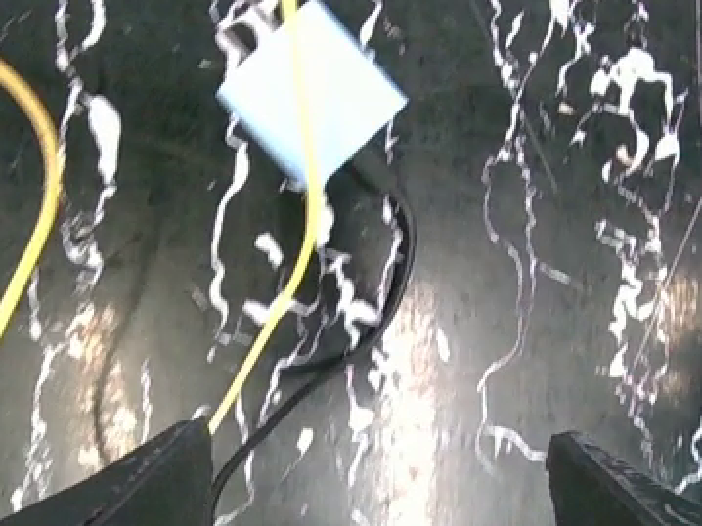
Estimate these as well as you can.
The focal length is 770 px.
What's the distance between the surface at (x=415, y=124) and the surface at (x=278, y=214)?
roughly 5.6 centimeters
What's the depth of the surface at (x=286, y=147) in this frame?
Close to 24.0 centimeters.
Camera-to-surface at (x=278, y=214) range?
It's 26.5 centimeters away.
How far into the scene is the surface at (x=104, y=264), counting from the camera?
26.0 centimeters from the camera.
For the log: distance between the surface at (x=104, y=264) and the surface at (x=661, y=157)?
I'd say 19.9 centimeters.
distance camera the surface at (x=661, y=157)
Maybe 27.5 centimeters.
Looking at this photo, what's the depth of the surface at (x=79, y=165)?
Its depth is about 25.9 centimeters.
